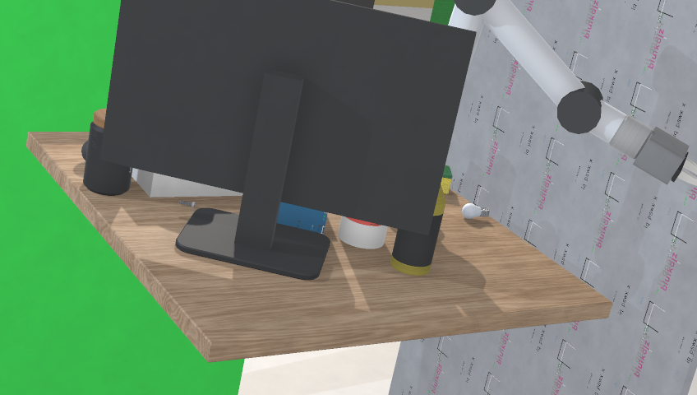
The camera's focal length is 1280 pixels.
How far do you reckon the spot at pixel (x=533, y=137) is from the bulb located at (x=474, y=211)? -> About 1.1 ft
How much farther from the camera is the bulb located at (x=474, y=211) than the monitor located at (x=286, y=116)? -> About 1.3 ft
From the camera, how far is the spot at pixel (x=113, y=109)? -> About 6.3 ft
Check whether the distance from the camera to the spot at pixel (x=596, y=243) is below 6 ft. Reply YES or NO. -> NO
